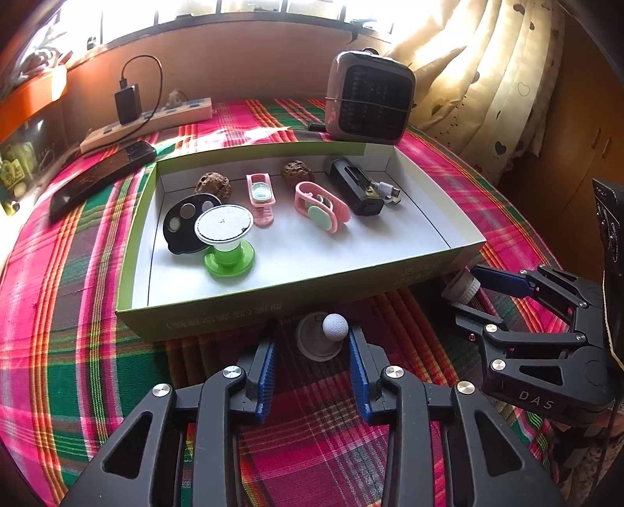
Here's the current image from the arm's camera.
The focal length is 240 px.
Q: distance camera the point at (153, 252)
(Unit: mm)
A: 142
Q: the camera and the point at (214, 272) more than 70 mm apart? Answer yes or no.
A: Yes.
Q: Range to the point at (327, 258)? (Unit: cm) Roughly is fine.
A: 16
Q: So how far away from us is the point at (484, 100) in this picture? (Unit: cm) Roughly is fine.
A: 44
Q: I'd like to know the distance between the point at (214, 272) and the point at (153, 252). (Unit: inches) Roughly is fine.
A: 2
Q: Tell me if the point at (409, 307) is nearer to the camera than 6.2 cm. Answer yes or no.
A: No.
